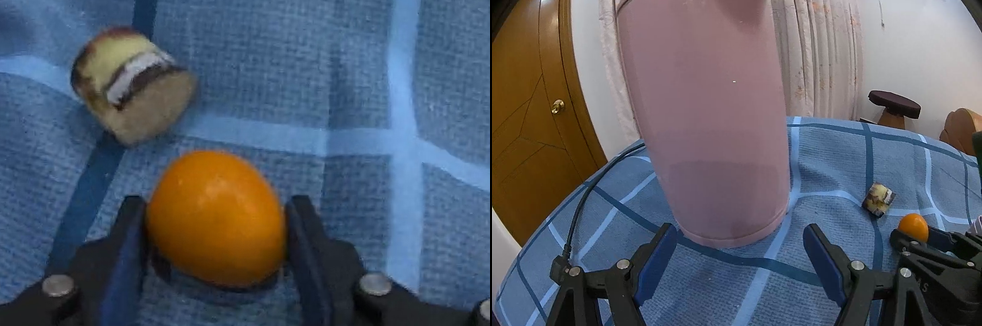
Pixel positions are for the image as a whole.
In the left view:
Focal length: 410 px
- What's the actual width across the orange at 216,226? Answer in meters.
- 0.038 m
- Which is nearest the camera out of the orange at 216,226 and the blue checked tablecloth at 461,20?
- the orange
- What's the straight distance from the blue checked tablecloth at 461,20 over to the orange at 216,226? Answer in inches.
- 4.7 in
